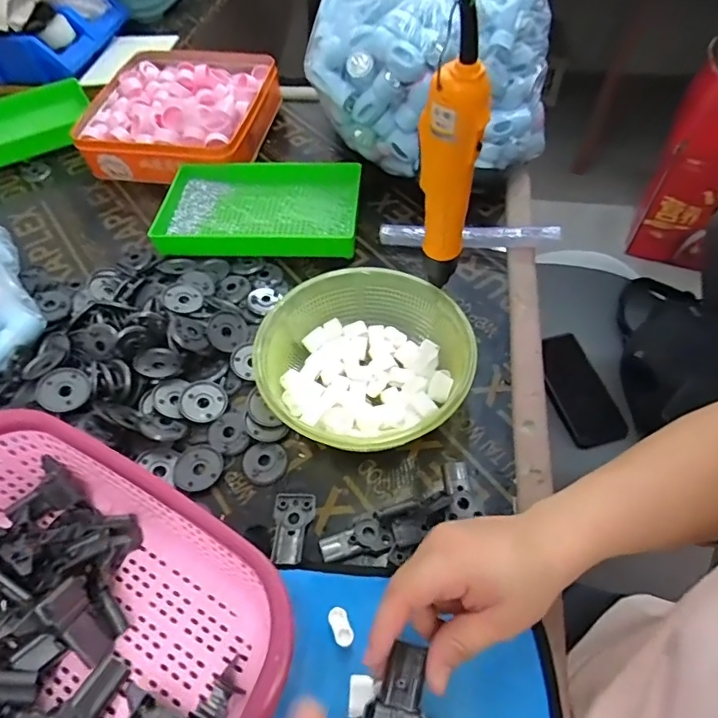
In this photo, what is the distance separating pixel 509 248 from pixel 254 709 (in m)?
0.505

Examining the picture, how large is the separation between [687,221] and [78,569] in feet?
5.177

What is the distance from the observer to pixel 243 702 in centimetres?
33.6

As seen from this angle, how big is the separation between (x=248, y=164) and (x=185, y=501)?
1.558 feet

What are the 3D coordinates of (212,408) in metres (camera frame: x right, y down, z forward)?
(-0.138, 0.047, 0.477)

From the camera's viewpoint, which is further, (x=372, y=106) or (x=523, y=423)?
(x=372, y=106)

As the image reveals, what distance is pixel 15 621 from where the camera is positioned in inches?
13.09

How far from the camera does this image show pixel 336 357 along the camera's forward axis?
489 mm

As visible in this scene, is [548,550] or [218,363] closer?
[548,550]

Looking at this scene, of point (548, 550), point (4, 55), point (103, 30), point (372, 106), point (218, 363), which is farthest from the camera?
point (103, 30)

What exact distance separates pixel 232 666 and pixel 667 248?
5.135 ft

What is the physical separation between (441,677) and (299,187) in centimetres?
57.6

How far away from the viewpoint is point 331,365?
484mm

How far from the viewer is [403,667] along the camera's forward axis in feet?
0.931

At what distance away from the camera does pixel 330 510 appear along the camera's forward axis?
42.5cm

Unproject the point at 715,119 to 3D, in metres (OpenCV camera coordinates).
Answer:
(0.831, -0.558, 1.155)

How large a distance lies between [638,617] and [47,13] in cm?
117.9

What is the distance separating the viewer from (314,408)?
459 mm

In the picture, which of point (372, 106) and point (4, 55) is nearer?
point (372, 106)

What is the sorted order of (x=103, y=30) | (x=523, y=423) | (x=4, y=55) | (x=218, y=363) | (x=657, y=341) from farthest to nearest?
1. (x=103, y=30)
2. (x=4, y=55)
3. (x=657, y=341)
4. (x=218, y=363)
5. (x=523, y=423)

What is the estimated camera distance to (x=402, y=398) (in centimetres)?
45.8

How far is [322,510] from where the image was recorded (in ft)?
1.387

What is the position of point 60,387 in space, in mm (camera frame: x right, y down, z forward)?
(-274, 26, 463)
